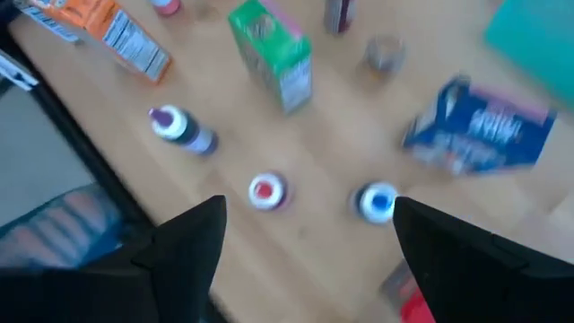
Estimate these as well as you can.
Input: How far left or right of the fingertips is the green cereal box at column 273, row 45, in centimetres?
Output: left: 2.0
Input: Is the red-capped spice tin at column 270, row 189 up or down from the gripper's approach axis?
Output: down
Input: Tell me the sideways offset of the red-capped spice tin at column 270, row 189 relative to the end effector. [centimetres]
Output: left: 2.4
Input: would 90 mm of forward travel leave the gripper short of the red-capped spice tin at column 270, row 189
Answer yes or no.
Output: yes
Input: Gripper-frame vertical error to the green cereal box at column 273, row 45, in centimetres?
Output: up: 5.9
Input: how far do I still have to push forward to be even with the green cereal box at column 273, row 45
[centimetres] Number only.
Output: 15.7
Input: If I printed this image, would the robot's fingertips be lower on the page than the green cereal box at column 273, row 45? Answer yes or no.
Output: yes
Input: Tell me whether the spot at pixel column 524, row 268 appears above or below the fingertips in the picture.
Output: below
